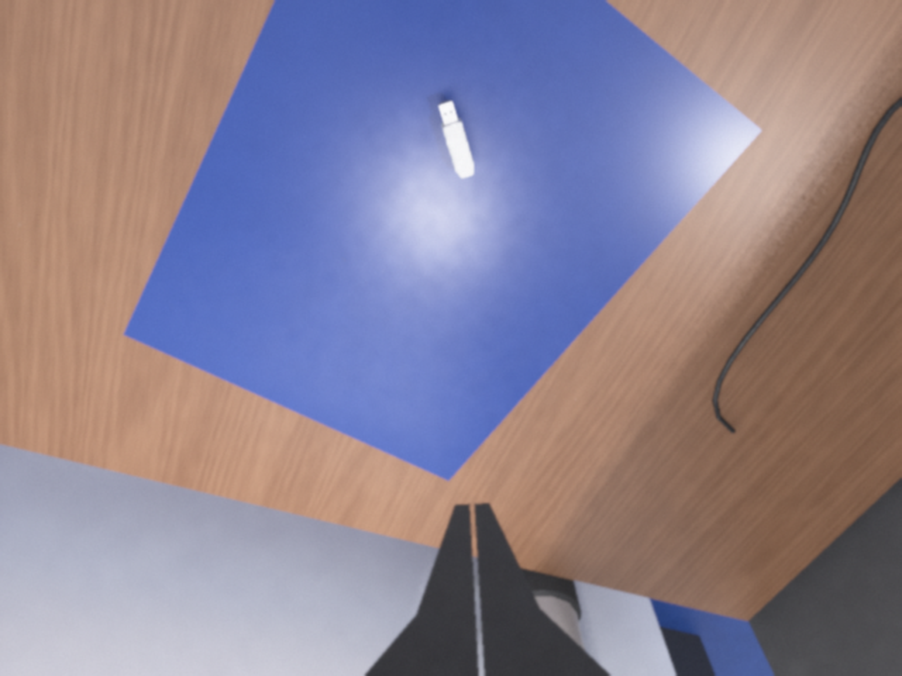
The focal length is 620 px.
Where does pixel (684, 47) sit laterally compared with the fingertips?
0.138 m to the right.
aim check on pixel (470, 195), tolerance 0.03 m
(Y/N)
N.
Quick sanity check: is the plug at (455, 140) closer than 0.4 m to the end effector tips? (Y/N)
Y.
